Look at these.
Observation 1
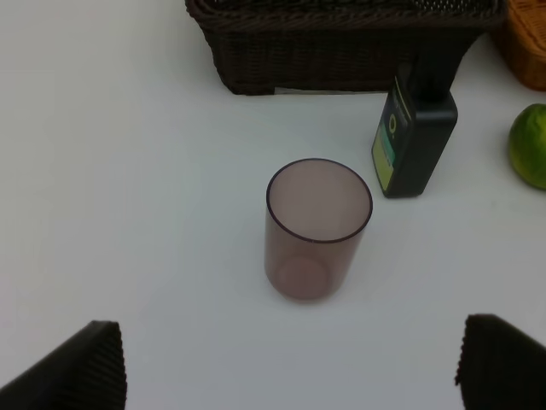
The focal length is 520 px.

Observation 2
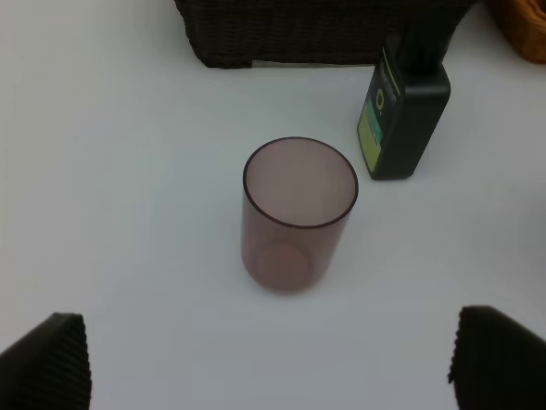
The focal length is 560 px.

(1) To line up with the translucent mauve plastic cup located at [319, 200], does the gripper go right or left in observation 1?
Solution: right
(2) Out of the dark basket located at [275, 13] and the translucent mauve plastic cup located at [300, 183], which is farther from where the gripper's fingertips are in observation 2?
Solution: the dark basket
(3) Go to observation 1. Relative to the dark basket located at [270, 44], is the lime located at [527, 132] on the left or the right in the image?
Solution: right
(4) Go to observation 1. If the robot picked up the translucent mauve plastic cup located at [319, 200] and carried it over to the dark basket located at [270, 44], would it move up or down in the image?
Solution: up
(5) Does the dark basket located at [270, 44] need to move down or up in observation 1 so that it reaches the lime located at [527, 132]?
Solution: down
